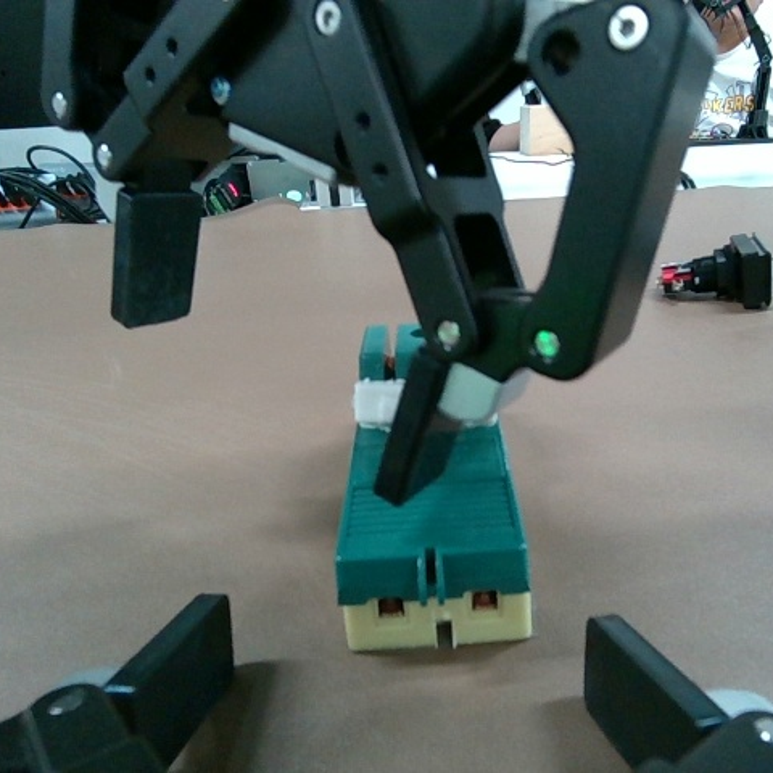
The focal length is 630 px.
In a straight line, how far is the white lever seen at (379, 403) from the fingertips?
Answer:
~60 millimeters
